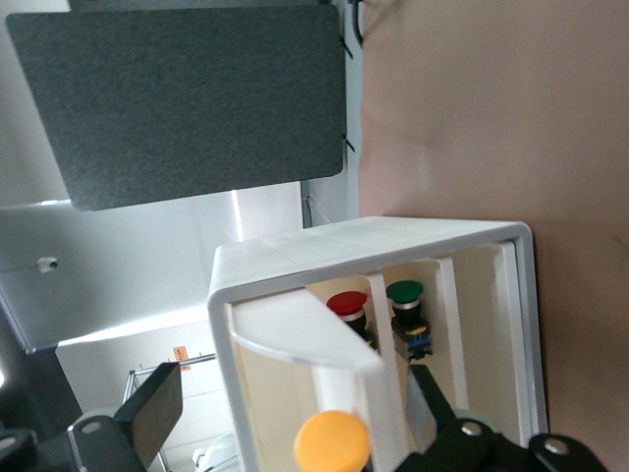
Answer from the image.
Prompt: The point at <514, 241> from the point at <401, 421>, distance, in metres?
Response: ~0.189 metres.

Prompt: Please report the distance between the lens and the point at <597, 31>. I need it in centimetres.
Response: ~26.5 centimetres.

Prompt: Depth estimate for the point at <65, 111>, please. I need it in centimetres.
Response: ~224.0 centimetres.

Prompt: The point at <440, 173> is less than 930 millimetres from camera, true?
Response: Yes.

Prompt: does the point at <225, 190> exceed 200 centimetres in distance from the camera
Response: Yes.

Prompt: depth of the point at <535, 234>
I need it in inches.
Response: ~13.7 inches.

